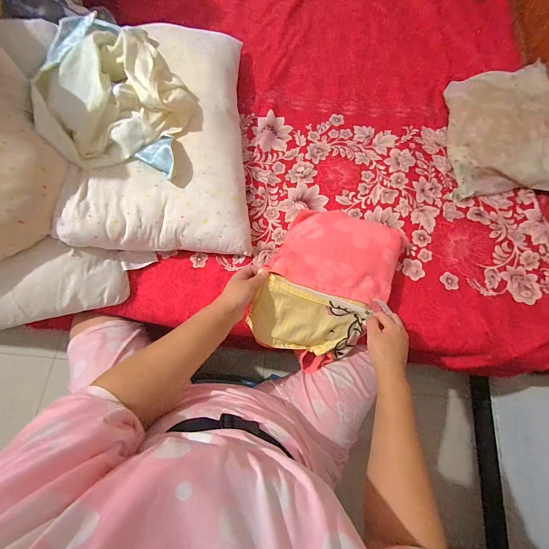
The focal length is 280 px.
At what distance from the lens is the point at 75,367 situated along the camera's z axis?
555mm

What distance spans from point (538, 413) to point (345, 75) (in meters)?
1.158

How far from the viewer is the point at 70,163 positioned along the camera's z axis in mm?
555

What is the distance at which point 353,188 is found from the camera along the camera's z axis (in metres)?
0.720

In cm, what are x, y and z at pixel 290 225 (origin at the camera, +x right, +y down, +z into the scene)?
(3.9, -12.2, 68.7)

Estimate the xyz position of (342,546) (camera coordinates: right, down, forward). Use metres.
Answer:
(0.059, 0.236, 0.241)

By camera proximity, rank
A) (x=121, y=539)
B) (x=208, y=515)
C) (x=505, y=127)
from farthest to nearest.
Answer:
(x=505, y=127) > (x=208, y=515) > (x=121, y=539)

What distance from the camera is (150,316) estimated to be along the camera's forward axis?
63.7 cm

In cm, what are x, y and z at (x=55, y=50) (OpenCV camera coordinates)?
(-44.9, -45.8, 57.1)

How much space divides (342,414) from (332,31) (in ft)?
3.620

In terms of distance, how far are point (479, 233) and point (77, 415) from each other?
33.06 inches

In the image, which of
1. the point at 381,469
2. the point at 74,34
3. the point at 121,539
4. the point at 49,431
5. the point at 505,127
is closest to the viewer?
the point at 121,539

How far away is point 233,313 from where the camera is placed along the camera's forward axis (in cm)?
48.8

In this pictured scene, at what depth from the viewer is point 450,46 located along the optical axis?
83.7cm

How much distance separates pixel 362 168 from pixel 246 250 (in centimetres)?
38.5

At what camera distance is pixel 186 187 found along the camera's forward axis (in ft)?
1.986

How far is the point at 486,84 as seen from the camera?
2.402 ft

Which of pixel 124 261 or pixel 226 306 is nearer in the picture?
pixel 226 306

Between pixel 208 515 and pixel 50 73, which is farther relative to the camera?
pixel 50 73

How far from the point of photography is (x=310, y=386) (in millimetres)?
565

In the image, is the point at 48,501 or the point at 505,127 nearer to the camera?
the point at 48,501

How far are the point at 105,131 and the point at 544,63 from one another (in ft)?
3.615

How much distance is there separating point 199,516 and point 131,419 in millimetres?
157
